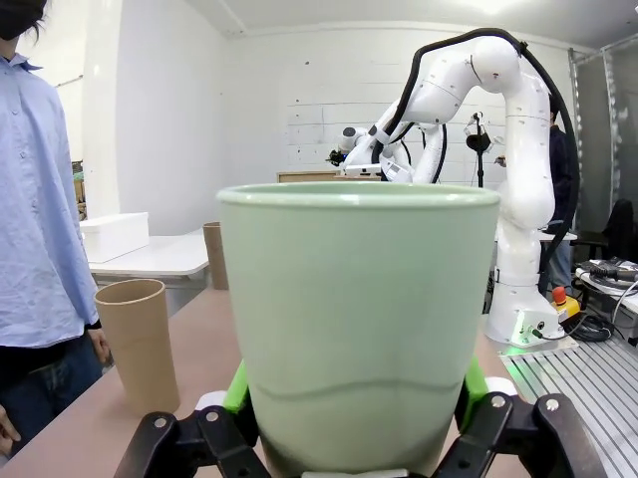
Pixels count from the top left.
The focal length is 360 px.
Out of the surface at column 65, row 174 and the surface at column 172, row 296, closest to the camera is the surface at column 65, row 174.
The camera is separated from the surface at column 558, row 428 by 0.07 metres.
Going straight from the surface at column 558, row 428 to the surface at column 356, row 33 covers 3.94 metres.
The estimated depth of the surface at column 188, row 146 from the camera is 2.61 metres.
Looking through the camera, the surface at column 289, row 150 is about 3.60 metres away.
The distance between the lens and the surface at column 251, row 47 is 3.35 metres.
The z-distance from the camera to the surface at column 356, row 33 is 3.29 metres.
